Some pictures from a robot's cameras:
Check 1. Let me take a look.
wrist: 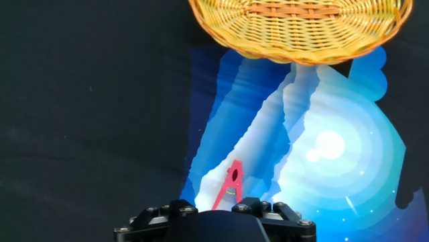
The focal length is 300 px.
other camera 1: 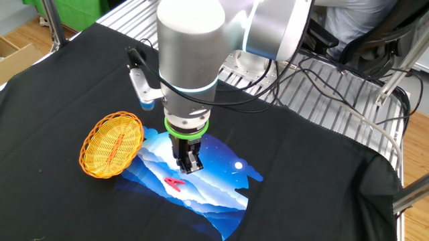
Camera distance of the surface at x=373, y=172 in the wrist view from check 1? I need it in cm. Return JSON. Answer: {"estimate_cm": 30.6}
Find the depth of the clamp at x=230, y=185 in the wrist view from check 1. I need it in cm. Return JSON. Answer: {"estimate_cm": 29.7}
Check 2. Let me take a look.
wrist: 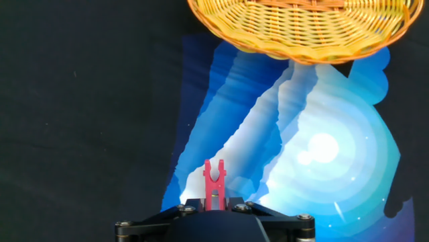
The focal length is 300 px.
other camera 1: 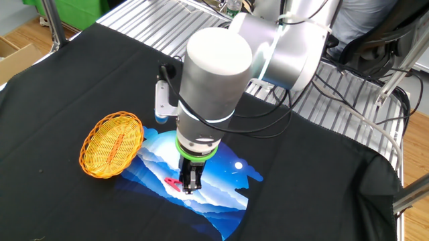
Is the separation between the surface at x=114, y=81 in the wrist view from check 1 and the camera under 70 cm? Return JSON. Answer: {"estimate": true}
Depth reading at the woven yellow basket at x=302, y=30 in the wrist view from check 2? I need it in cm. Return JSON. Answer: {"estimate_cm": 30.3}
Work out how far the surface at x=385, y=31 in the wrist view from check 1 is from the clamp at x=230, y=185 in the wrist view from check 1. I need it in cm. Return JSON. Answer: {"estimate_cm": 21.3}
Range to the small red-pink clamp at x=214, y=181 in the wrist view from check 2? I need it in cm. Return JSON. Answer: {"estimate_cm": 29.2}
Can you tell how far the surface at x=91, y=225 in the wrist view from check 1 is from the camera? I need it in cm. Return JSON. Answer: {"estimate_cm": 29.5}
